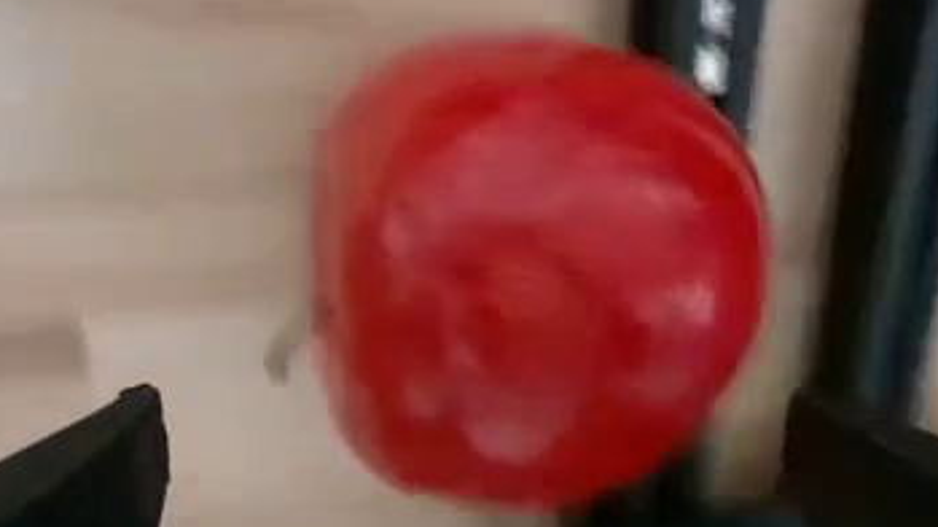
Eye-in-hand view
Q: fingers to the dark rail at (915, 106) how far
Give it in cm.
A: Around 13.1 centimeters.
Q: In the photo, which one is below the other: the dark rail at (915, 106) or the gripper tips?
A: The gripper tips.
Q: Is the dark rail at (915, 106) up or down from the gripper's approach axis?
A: Up.
